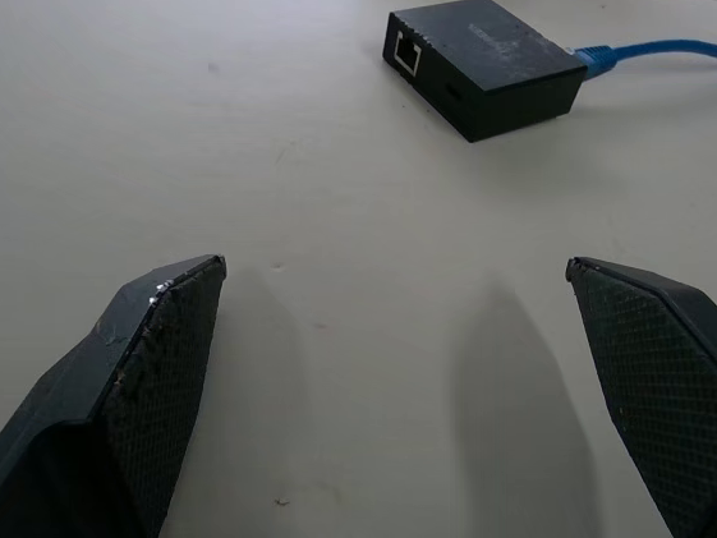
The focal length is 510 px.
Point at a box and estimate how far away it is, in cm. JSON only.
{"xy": [486, 63], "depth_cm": 16.4}
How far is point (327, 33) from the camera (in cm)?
19.5
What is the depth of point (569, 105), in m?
0.184
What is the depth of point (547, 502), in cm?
9.3
